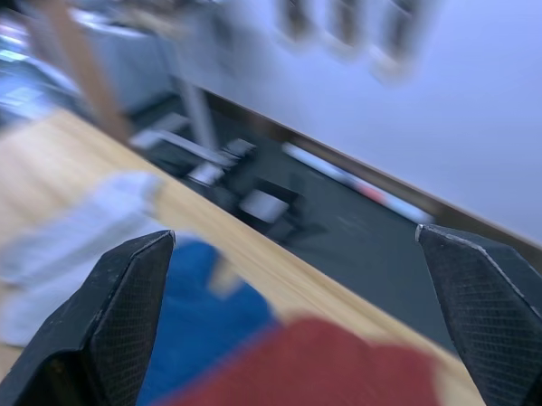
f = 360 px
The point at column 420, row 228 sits 4 inches from the camera.
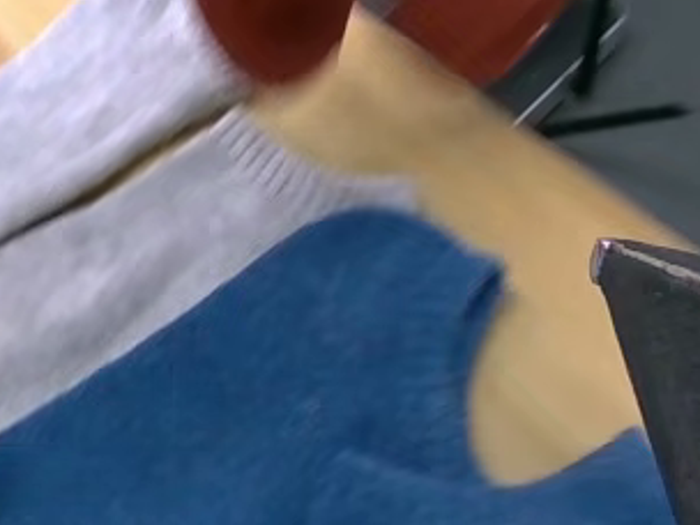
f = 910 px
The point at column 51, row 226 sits 12 inches from the camera.
